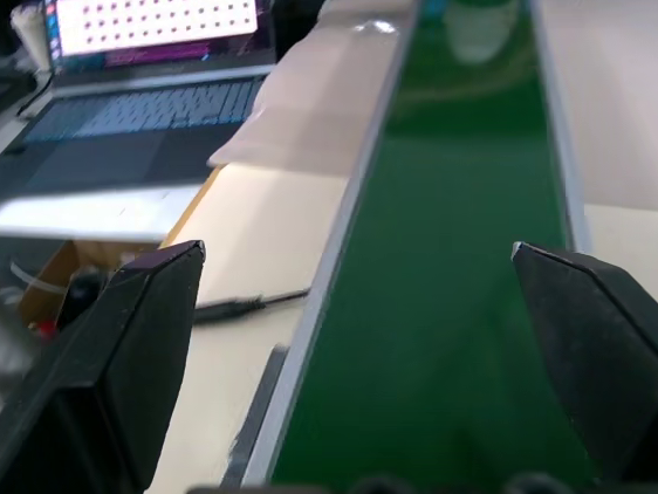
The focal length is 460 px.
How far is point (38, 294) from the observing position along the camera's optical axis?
89.2cm

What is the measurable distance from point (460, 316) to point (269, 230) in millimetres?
169

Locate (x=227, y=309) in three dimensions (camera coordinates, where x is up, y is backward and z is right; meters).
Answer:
(-0.032, -0.236, -0.052)

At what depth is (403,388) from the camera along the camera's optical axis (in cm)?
13.2

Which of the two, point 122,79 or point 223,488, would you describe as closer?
point 223,488

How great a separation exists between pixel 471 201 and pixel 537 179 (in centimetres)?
3.3

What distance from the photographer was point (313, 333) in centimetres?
15.1

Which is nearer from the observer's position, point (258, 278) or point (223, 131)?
point (258, 278)

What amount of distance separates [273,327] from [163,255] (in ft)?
0.473

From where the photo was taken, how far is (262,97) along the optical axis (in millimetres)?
416

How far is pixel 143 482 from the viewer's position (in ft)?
0.230

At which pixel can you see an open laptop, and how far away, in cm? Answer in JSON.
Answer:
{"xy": [136, 129], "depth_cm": 53.3}

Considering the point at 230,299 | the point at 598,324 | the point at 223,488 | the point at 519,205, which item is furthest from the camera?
the point at 230,299

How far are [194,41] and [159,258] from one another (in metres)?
0.605

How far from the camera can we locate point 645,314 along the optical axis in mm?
70

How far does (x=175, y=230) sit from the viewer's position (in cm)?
30.0

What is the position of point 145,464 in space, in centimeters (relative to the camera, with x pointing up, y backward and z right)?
(-3.3, -7.1, -2.8)

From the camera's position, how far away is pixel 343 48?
46.7 centimetres
